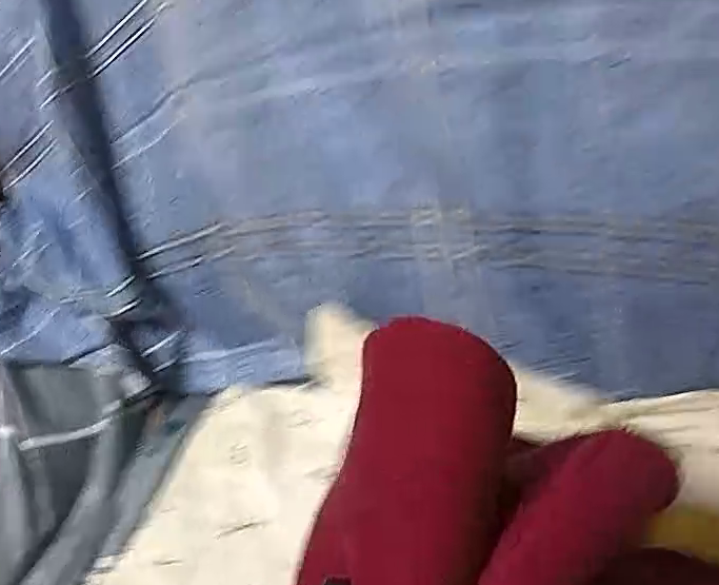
- How much more remote from the camera is the surface at [5, 417] than the surface at [580, 203]? Tell me briefly.
- 17.3 cm farther.
- the depth at the surface at [127, 521]? Tell me briefly.
- Its depth is about 36.4 cm.
- Identify the one closer to the camera: the surface at [140, 188] or the surface at [636, 149]. Tell me briefly.
- The surface at [636, 149] is nearer.
- What's the camera depth reading for the surface at [457, 227]? Tell me briefly.
- Its depth is about 27.8 cm.
